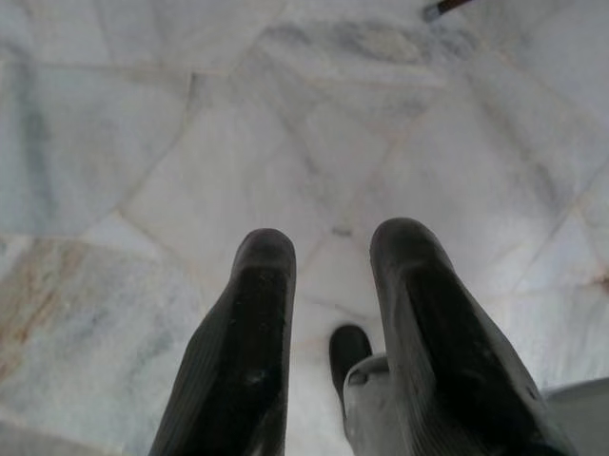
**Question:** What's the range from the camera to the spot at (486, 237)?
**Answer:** 66.8 cm

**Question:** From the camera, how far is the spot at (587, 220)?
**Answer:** 67.6 cm

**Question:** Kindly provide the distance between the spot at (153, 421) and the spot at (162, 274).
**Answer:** 23.9 cm

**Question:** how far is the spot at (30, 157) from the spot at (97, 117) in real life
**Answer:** 13.4 cm

